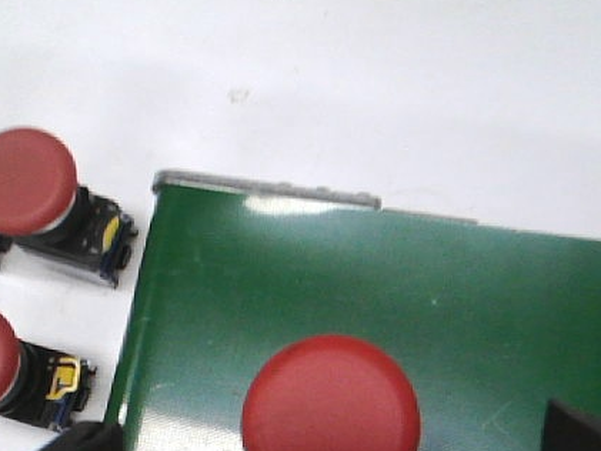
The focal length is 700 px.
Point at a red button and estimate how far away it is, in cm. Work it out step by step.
Pixel: (330, 410)
Edges: (241, 426), (418, 426)
Span in the image = 418 - 241 = 177 px
Actual span ≈ 3.7 cm
Depth = focal length × actual span / span in the image = 700 × 3.7 / 177 = 14.6 cm
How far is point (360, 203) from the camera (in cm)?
23.7
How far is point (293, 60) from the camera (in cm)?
33.2
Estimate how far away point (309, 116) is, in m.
0.325
